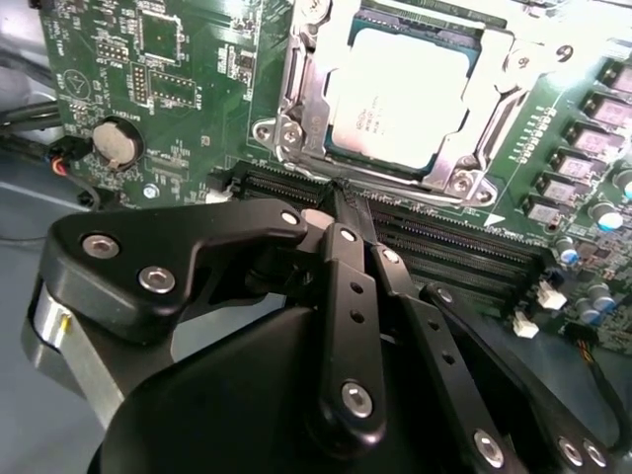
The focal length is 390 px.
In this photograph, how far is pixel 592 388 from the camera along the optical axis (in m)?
0.176

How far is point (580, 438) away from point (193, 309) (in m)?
0.091

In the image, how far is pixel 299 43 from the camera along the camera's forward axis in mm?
136

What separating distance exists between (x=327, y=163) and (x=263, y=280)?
0.070 m

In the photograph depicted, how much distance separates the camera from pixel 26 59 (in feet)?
0.611

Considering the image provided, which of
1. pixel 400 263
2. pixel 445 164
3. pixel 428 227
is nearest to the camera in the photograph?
pixel 400 263

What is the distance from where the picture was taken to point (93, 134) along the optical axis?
176 millimetres

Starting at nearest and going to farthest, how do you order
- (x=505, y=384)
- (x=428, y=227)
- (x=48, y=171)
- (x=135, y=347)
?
(x=135, y=347) < (x=505, y=384) < (x=428, y=227) < (x=48, y=171)

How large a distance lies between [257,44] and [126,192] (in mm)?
105

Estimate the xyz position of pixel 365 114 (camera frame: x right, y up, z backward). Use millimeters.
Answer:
(19, 44, -144)

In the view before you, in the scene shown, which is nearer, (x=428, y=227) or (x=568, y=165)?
(x=568, y=165)

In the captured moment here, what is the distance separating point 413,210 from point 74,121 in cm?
16.2

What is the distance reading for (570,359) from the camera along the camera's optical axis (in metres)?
0.187

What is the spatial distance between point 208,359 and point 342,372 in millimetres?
23

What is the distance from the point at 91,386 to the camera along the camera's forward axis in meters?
0.068

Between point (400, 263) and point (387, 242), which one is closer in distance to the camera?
point (400, 263)

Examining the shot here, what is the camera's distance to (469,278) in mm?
185

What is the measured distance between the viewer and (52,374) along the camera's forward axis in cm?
7.8

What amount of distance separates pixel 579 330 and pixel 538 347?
0.022 meters

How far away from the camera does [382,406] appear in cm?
6.4

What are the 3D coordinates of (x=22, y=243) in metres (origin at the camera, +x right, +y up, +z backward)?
(-0.131, -0.004, -0.174)

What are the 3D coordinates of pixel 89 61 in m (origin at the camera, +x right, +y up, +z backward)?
(-0.094, 0.072, -0.162)

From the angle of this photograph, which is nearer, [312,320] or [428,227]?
[312,320]
